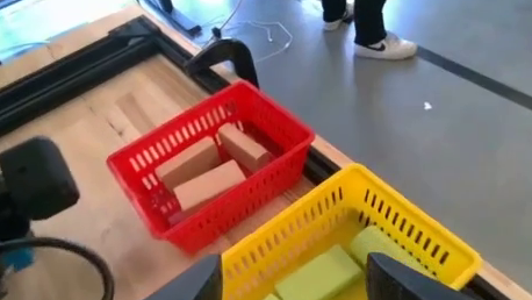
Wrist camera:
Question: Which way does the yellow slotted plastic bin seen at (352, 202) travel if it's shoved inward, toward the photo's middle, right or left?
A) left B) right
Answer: A)

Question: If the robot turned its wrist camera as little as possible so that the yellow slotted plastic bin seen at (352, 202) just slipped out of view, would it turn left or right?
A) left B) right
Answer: A)

